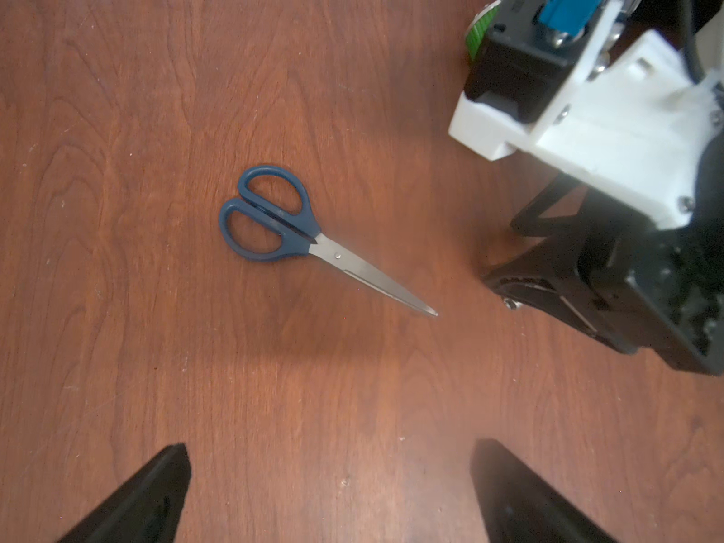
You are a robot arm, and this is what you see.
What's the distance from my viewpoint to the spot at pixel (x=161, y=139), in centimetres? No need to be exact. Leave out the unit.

23

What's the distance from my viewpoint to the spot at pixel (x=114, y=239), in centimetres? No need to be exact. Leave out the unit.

21

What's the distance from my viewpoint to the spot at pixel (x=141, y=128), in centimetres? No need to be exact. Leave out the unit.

23

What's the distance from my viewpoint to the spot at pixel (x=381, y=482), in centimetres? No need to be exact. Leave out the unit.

20

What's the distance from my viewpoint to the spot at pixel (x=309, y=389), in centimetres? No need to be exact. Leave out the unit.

20

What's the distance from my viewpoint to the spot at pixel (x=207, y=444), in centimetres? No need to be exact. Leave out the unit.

19

